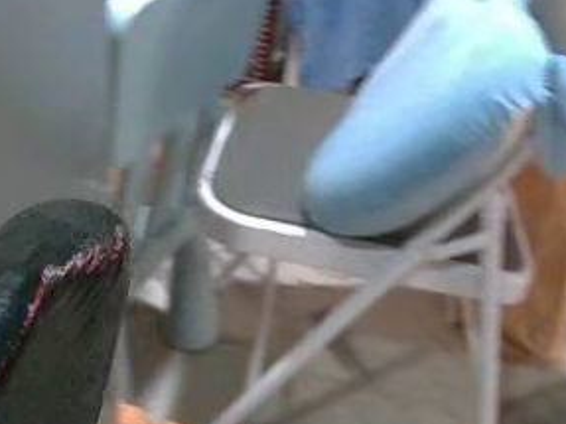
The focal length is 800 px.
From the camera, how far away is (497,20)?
784 millimetres

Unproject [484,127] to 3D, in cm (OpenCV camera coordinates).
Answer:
(18.2, -7.7, 70.7)

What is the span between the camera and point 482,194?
0.76 m

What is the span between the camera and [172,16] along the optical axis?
30.98 inches

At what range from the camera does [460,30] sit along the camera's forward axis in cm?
83.3

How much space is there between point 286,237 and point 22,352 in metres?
0.77

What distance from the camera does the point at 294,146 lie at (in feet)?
3.19

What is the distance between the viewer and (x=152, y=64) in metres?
0.79

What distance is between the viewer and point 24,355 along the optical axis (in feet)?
0.23

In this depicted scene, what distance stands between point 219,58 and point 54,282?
2.907ft

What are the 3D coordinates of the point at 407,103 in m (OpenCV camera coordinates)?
(0.124, -0.108, 0.781)

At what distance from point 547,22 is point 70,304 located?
859mm

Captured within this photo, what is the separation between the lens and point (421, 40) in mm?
937

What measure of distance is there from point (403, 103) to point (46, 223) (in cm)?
72.8

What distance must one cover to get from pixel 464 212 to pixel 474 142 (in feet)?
0.30

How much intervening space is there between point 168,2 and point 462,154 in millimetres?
314

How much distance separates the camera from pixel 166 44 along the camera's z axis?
796 millimetres

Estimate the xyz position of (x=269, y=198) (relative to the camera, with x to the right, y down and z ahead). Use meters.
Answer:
(-0.014, -0.016, 0.882)
